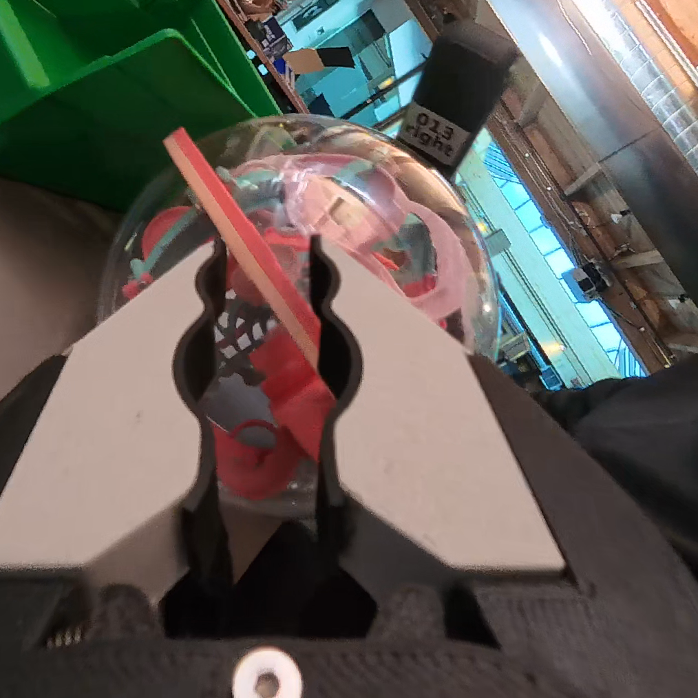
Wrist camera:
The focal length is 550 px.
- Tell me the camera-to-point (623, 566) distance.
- ~7.0 cm
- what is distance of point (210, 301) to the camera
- ~11.2 cm
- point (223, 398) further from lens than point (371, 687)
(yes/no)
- yes
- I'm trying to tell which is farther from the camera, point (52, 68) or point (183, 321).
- point (52, 68)
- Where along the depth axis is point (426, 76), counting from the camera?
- ~30.5 cm
